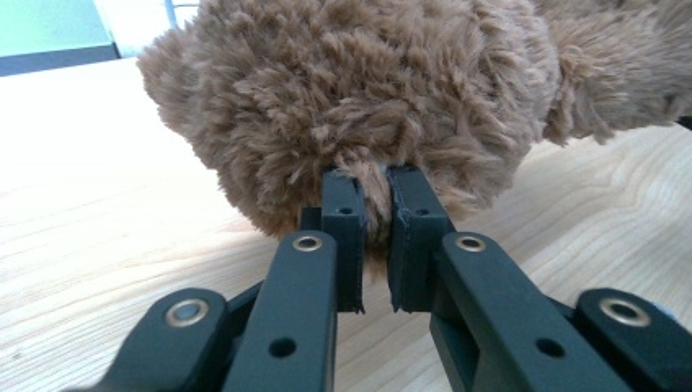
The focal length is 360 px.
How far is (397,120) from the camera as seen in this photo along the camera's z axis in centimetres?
10.6

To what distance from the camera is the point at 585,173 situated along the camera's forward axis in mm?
331

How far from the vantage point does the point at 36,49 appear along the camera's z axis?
1367 mm

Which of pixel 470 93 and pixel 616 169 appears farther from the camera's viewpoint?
pixel 616 169

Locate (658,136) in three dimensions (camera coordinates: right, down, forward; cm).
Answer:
(34.7, -6.7, 39.0)

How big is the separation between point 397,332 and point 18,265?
0.232 m

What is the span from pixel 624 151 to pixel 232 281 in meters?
0.398

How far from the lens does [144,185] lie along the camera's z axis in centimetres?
26.4

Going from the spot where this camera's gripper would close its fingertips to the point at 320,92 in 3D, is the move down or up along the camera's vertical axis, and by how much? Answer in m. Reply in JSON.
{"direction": "up", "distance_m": 0.026}

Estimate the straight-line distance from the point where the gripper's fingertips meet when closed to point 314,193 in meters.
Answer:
0.018

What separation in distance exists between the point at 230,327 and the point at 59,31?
6.058 ft

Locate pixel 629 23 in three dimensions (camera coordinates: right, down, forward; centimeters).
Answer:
(13.8, -8.4, 17.2)

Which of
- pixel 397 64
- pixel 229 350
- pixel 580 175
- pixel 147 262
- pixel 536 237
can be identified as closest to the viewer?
pixel 229 350

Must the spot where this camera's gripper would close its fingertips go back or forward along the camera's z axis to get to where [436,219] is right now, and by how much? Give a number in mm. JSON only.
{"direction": "back", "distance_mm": 26}

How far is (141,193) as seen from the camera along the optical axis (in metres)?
0.259

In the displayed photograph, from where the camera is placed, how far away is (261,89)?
10.4 centimetres

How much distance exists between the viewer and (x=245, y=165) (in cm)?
11.2

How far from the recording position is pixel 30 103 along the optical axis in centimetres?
31.4

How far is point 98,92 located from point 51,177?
0.113 meters

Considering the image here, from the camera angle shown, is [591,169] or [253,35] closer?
[253,35]

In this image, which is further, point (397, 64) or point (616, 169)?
point (616, 169)

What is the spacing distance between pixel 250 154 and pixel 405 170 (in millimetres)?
48

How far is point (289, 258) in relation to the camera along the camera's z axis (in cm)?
7.1

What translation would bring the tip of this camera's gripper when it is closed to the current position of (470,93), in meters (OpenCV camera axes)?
(0.034, -0.027, 0.001)

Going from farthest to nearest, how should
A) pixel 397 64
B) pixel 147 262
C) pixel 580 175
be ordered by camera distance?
pixel 580 175 → pixel 147 262 → pixel 397 64

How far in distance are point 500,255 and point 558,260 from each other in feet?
0.744

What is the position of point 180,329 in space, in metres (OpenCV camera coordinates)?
(-0.027, 0.021, 0.056)
